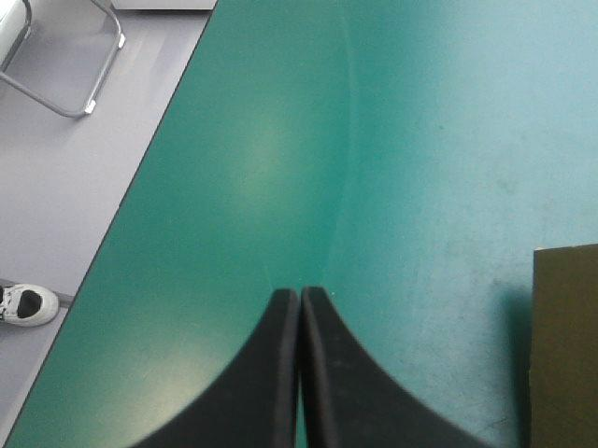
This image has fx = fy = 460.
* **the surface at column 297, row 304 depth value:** 11 cm
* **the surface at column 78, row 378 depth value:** 35 cm
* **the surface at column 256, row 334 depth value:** 9 cm
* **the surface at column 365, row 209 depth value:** 38 cm
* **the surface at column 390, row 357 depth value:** 33 cm
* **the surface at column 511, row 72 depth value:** 42 cm
